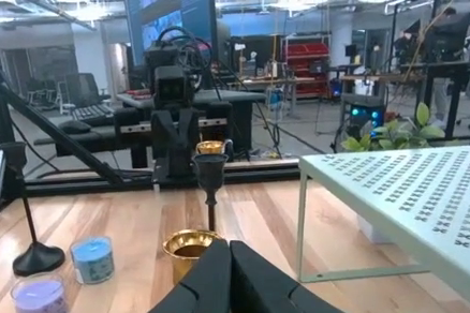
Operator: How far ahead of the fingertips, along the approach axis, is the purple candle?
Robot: Roughly 0.205 m.
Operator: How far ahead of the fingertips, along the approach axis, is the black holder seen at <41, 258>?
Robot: Roughly 0.307 m.
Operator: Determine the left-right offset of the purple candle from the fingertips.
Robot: 0.175 m left.
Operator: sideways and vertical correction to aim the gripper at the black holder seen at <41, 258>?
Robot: 0.217 m left, then 0.187 m down.
